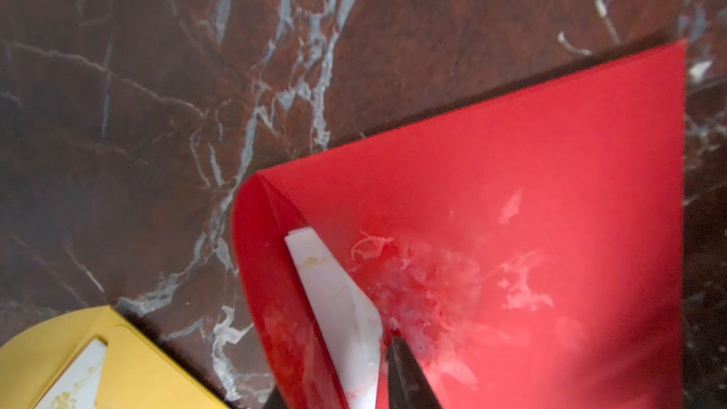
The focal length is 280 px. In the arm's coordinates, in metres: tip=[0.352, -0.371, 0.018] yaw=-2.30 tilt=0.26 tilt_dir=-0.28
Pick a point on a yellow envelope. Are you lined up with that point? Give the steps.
Yellow envelope: pixel (155, 407)
Going straight down, the gripper lands at: (352, 354)
Error right in the image ≈ -0.082 m
Error up in the image ≈ -0.036 m
Image right, in the arm's axes = (cos(yaw), sin(yaw)) = (cos(-2.30), sin(-2.30)) = (-0.666, -0.746)
Image up, in the arm's axes = (-sin(yaw), cos(yaw)) = (0.746, -0.666)
Move = error right * image right + error up * image up = -0.082 * (-0.666, -0.746) + (-0.036) * (0.746, -0.666) = (0.028, 0.085) m
Goal = tip + move = (0.352, -0.371) + (0.028, 0.085) = (0.380, -0.286) m
Length of the move = sqrt(0.028^2 + 0.085^2) = 0.089 m
Lined up (within 0.02 m)? 0.089 >= 0.02, so no
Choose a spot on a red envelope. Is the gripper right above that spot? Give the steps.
Red envelope: pixel (499, 218)
Going straight down, the gripper lands at: (352, 354)
Error right in the image ≈ 0.042 m
Error up in the image ≈ 0.046 m
Image right, in the arm's axes = (cos(yaw), sin(yaw)) = (cos(-2.30), sin(-2.30)) = (-0.666, -0.746)
Image up, in the arm's axes = (-sin(yaw), cos(yaw)) = (0.746, -0.666)
Move = error right * image right + error up * image up = 0.042 * (-0.666, -0.746) + 0.046 * (0.746, -0.666) = (0.006, -0.062) m
Goal = tip + move = (0.352, -0.371) + (0.006, -0.062) = (0.358, -0.433) m
Length of the move = sqrt(0.006^2 + (-0.062)^2) = 0.062 m
Lined up (within 0.02 m)? 0.062 >= 0.02, so no
